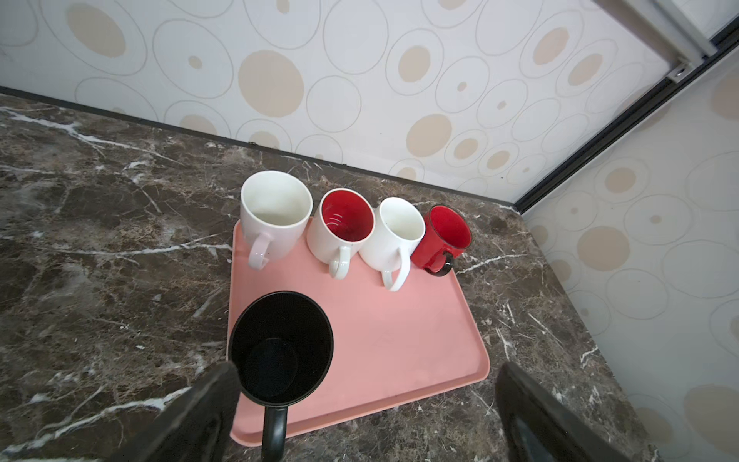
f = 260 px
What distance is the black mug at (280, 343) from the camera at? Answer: 30.7 cm
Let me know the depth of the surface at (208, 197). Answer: 38.4 cm
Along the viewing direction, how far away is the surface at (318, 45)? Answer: 40.8 cm
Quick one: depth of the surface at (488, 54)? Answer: 46.0 cm
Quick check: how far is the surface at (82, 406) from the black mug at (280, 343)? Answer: 17.0 cm
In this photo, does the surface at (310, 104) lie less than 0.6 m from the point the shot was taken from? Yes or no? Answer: yes
